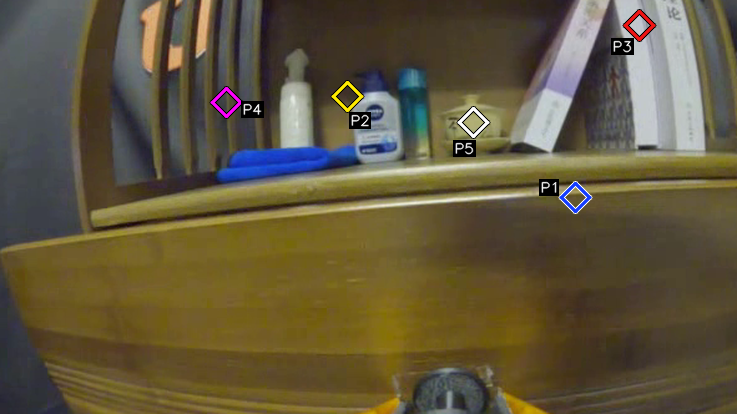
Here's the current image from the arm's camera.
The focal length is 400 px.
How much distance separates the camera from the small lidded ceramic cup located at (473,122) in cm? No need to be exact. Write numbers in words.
Forty-three centimetres
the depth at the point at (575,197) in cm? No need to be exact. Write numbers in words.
Sixteen centimetres
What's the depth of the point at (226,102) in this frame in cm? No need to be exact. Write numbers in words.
Forty-seven centimetres
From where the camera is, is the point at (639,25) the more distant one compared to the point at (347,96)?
Nope
